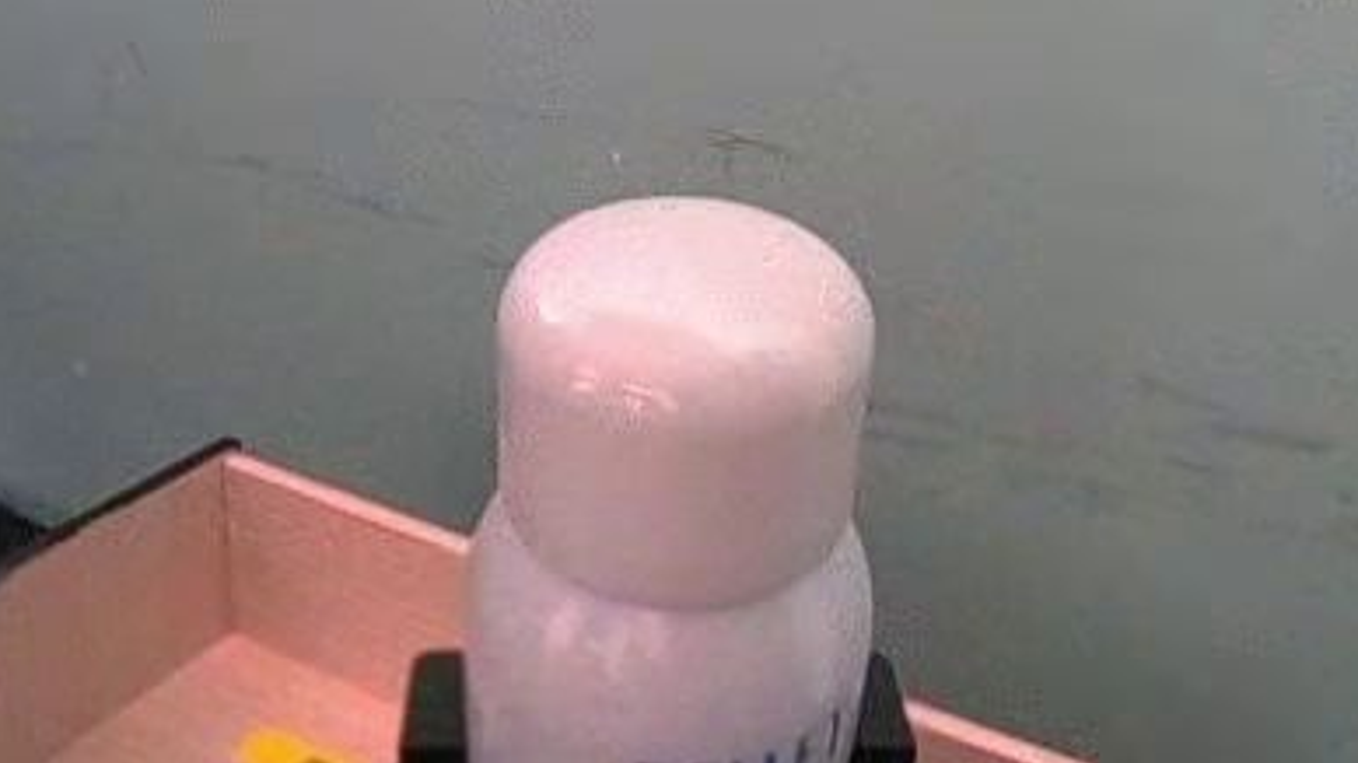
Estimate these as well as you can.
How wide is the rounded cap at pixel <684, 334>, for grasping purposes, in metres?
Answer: I'd say 0.031 m.
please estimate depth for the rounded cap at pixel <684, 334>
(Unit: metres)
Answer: 0.113 m or so.
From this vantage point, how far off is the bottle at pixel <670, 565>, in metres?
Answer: That's 0.118 m.
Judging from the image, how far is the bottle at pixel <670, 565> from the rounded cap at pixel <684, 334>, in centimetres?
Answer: Approximately 2.1 cm.
